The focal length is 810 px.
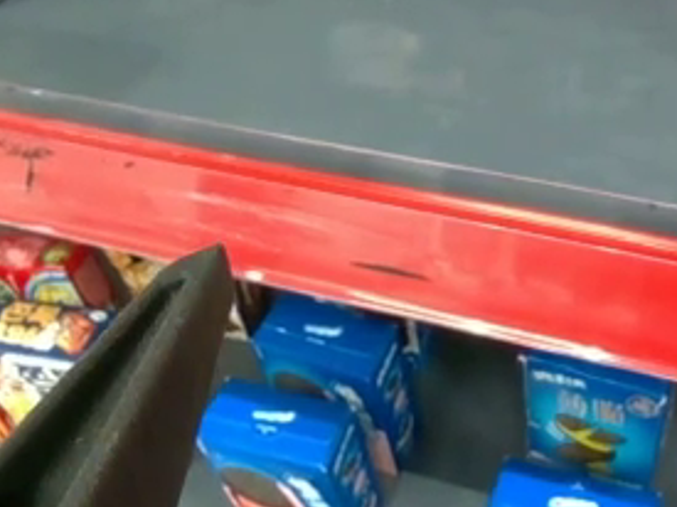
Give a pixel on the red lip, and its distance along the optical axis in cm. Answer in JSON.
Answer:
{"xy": [444, 227], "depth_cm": 23.4}

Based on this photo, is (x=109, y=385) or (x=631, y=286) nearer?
(x=109, y=385)

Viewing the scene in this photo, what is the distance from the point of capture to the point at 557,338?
0.232 m

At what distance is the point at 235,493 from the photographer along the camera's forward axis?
0.566 meters

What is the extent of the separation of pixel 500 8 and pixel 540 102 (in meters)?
0.057

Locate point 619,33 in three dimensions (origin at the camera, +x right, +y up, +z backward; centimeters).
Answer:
(9.6, 7.6, -26.7)

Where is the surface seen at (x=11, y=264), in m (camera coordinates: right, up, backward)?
(-0.261, -0.011, -0.718)

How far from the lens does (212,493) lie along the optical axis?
24.48 inches

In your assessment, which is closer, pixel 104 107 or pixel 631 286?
pixel 631 286

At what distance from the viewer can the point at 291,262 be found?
268mm

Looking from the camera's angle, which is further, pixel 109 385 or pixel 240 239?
pixel 240 239

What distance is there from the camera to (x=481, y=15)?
0.947 ft

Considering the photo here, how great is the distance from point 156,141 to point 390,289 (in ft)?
0.305

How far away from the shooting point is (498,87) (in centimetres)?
25.8

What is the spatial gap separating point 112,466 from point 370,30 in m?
0.233

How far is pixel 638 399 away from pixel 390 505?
0.687 feet

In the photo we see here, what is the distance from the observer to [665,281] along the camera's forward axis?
20.7 cm

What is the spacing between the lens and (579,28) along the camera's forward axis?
0.272 metres
